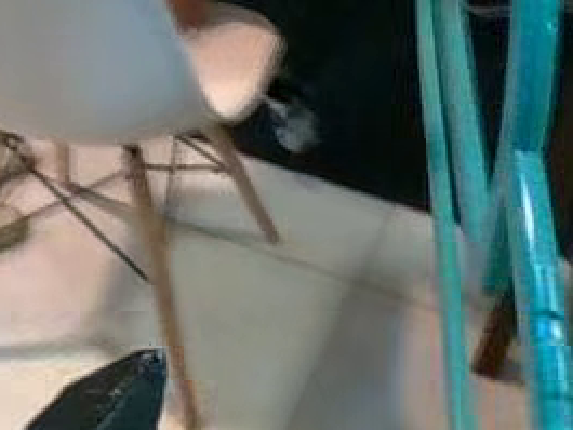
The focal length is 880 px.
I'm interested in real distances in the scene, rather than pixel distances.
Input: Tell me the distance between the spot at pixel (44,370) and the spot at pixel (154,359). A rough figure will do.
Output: 122 cm
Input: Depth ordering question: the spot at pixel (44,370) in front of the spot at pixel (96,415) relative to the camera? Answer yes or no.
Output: no
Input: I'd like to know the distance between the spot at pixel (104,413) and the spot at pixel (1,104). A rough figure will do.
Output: 82 cm
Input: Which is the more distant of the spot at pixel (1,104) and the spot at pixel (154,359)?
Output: the spot at pixel (1,104)
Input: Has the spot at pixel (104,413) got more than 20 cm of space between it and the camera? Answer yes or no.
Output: no
